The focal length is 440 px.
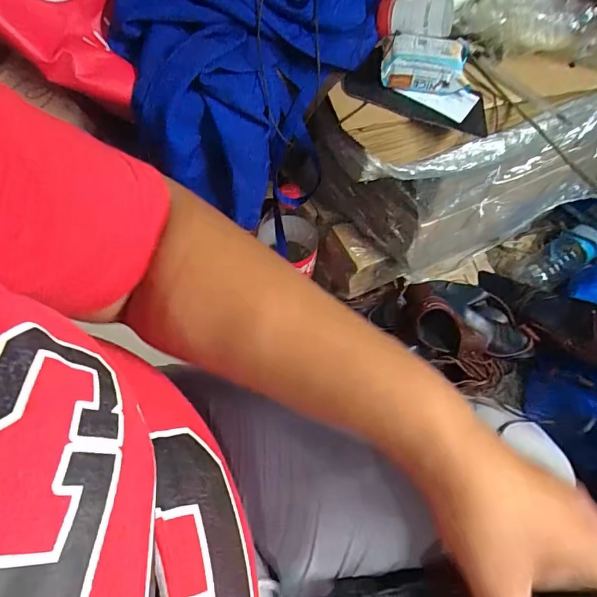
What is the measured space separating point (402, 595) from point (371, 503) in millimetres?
61

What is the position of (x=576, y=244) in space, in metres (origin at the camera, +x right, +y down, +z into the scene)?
(0.554, -0.109, 0.874)

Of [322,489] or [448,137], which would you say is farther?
[448,137]

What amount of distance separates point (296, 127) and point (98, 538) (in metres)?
0.424

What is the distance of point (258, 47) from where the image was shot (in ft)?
1.367

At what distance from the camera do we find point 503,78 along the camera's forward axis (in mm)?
482

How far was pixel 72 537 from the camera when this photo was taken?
0.121m

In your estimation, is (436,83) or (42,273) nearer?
(42,273)

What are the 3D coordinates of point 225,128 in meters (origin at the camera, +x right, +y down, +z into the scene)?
(-0.071, -0.165, 0.425)

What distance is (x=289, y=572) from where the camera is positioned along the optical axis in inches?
11.08

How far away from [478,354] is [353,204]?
34.6cm

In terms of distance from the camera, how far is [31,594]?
10.9 cm

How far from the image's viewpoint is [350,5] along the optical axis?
427mm

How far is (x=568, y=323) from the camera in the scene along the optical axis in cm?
75.2

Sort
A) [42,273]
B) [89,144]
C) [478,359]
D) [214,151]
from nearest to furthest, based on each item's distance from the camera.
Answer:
[42,273]
[89,144]
[214,151]
[478,359]

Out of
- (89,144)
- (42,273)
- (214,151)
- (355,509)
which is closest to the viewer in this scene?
(42,273)

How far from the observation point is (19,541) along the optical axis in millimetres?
111

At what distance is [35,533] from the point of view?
0.374ft

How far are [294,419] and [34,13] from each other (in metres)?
0.364

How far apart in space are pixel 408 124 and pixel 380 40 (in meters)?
0.086

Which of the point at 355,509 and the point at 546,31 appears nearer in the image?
the point at 355,509

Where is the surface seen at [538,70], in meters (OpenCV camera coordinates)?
(0.266, -0.252, 0.485)
